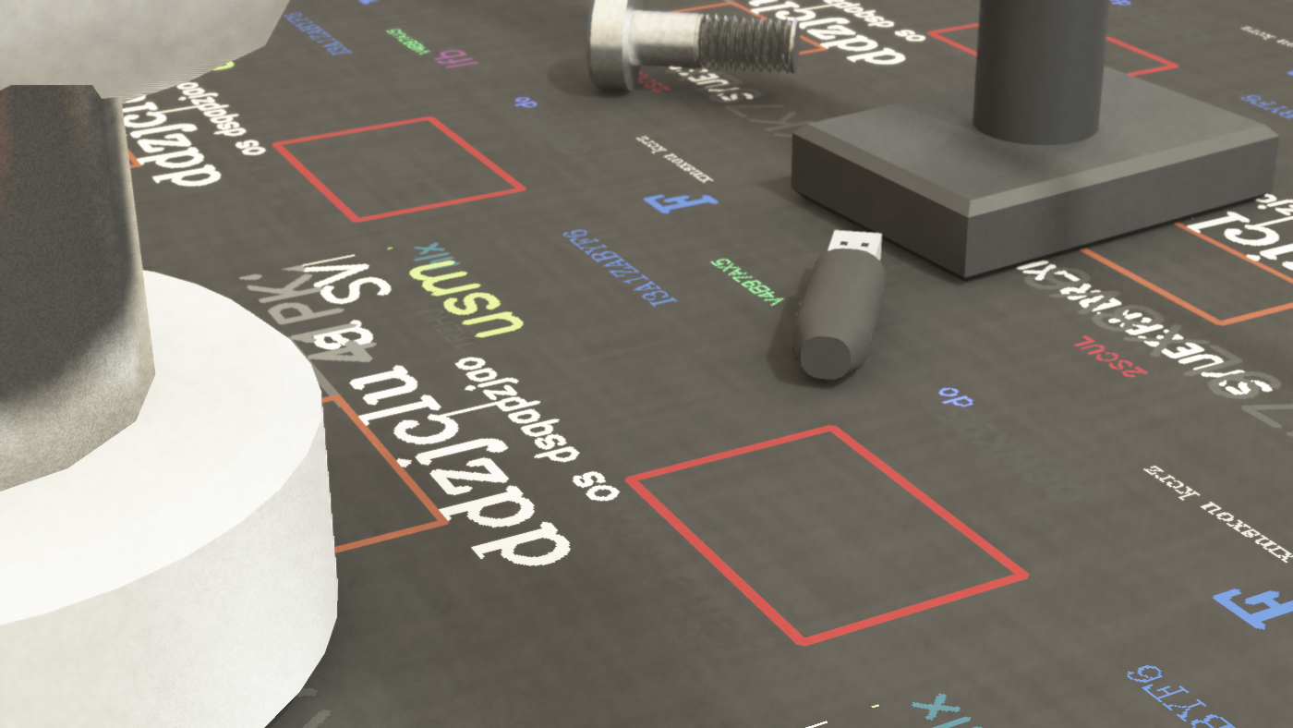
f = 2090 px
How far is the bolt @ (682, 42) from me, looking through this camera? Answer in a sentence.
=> Relative to the camera, the bolt @ (682, 42) sits at a depth of 44.3 centimeters.
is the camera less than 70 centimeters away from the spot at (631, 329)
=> Yes.
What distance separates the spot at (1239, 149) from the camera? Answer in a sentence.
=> The spot at (1239, 149) lies at roughly 38.1 centimeters from the camera.
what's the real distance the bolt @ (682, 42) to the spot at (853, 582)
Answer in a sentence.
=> The distance separating the bolt @ (682, 42) and the spot at (853, 582) is roughly 19.7 centimeters.
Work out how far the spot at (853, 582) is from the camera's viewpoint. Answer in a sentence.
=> The distance between the lens and the spot at (853, 582) is 27.2 centimeters.
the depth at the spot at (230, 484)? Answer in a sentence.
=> The spot at (230, 484) lies at roughly 22.7 centimeters from the camera.
